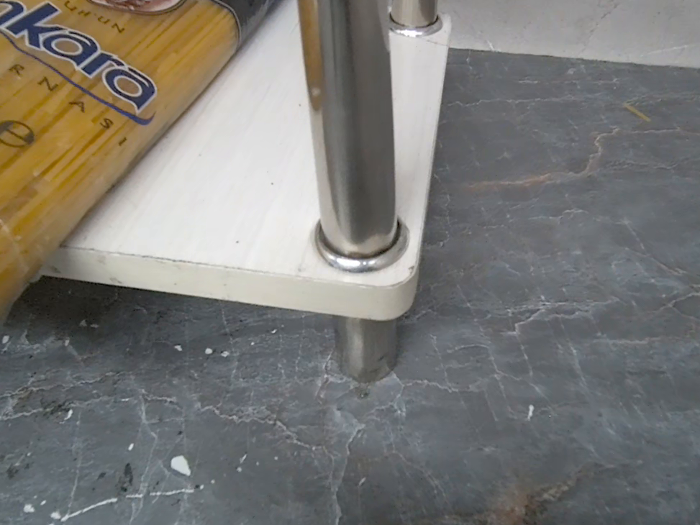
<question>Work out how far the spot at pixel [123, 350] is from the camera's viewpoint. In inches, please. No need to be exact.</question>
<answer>9 inches</answer>
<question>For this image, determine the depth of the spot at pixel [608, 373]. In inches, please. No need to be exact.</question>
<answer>8 inches</answer>
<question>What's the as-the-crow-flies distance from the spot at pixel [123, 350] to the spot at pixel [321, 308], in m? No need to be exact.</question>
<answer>0.11 metres</answer>
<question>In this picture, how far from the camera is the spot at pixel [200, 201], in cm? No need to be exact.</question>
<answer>18 centimetres</answer>
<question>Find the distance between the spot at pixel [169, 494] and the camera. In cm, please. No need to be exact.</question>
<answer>17 centimetres</answer>
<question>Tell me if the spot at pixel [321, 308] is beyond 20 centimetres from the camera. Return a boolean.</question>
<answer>false</answer>
